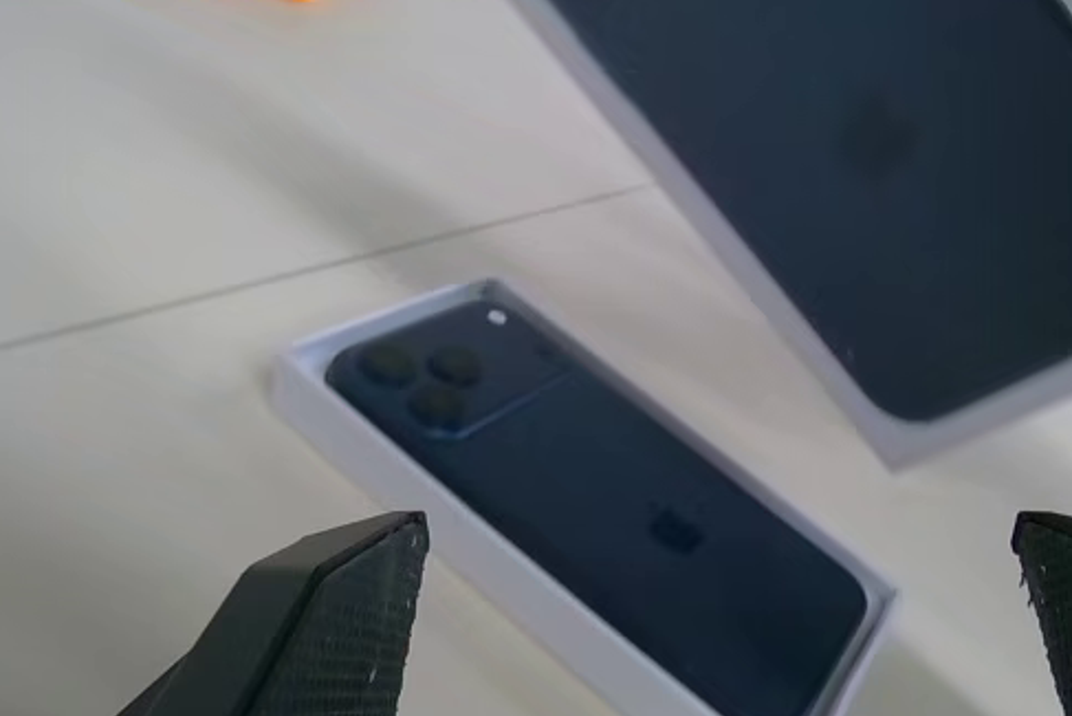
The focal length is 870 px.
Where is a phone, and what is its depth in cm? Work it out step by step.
Location: (685, 565)
Edge pixels: (401, 329), (828, 680)
Size in the image = sqrt((828 - 401)^2 + (680 - 329)^2) = 553 px
Physical size: about 15.3 cm
Depth = focal length * physical size / size in the image = 870 * 15.3 / 553 = 24.1 cm
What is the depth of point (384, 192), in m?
0.327
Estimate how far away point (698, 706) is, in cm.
20.2
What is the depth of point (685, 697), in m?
0.202
